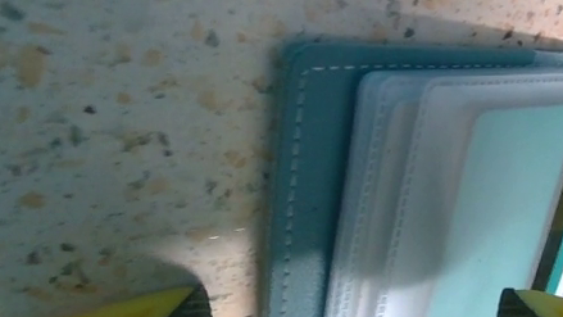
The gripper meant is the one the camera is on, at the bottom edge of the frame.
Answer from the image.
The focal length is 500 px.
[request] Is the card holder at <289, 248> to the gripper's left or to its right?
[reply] Left
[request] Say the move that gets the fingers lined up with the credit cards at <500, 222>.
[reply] Right 3.2 cm, then up 0.5 cm
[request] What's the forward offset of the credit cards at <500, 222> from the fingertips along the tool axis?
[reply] ~2.1 cm
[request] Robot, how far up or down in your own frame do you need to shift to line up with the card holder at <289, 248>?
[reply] Up 1.1 cm
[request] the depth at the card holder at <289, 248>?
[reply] ~9.3 cm
